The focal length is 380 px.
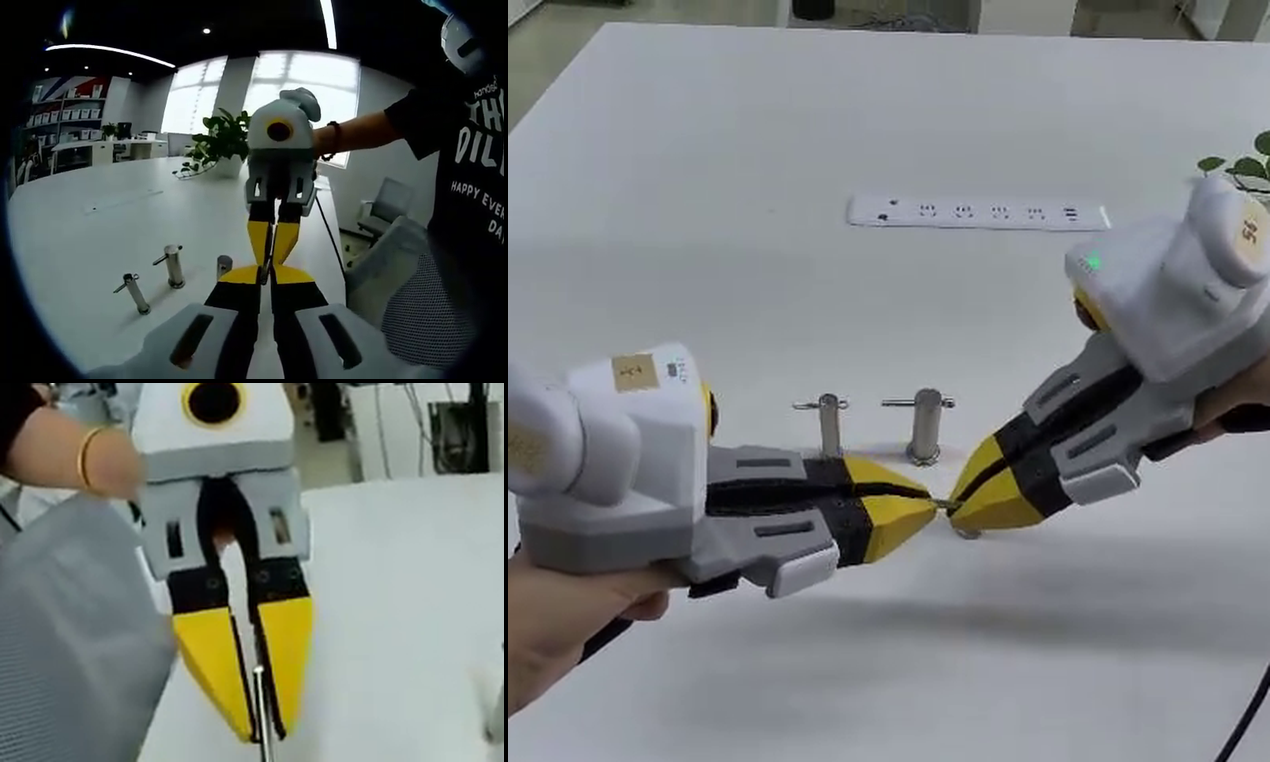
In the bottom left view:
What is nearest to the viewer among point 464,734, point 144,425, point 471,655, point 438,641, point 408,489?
point 144,425

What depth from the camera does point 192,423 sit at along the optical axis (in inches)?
6.45

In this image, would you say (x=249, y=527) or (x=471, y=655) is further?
(x=471, y=655)

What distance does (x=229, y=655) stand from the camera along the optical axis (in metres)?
0.133

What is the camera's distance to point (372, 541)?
0.417m

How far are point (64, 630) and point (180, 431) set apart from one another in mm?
216

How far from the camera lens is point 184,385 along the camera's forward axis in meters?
0.151

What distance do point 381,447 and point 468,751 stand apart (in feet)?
6.281

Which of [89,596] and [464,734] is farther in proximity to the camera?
[89,596]

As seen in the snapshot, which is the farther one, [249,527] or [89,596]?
[89,596]

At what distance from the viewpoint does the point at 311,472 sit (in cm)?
293.5

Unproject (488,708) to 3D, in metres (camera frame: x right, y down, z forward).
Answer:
(0.159, 0.087, 0.210)

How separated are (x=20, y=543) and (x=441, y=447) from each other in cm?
240.0

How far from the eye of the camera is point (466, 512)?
1.401 ft

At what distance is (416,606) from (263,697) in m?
0.233

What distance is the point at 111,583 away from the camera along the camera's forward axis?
354 mm

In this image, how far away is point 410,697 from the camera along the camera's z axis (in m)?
0.238

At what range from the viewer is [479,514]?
41.8 cm

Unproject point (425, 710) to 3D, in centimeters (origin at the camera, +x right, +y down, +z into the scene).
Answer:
(11.6, 8.9, 22.5)

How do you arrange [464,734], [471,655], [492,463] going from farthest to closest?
[492,463], [471,655], [464,734]

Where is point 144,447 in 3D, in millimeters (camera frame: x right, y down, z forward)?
(-50, -59, 169)

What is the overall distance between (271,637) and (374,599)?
0.727ft

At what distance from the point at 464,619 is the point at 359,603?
9.6 centimetres
